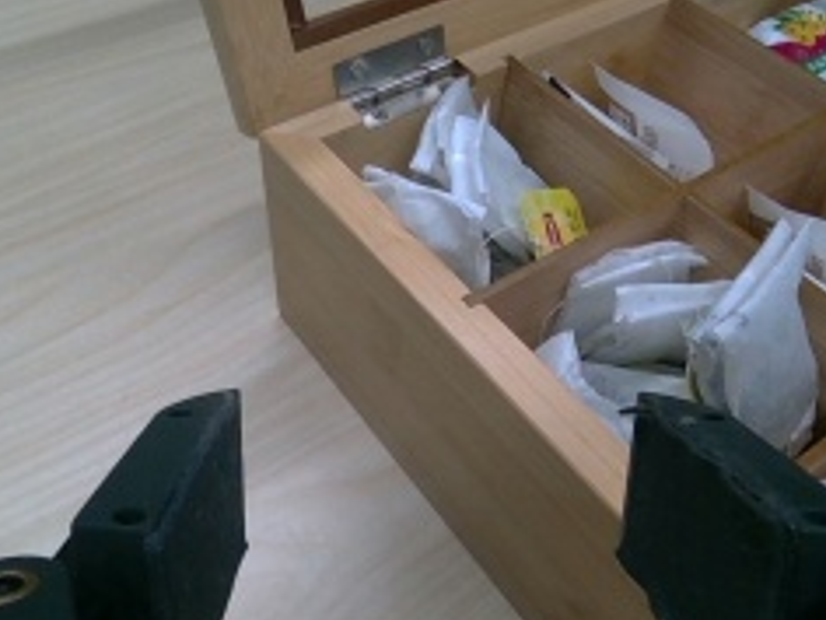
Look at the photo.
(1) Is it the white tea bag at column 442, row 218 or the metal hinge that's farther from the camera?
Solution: metal hinge
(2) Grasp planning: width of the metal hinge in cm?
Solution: 2.0
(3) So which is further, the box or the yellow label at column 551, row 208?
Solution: yellow label
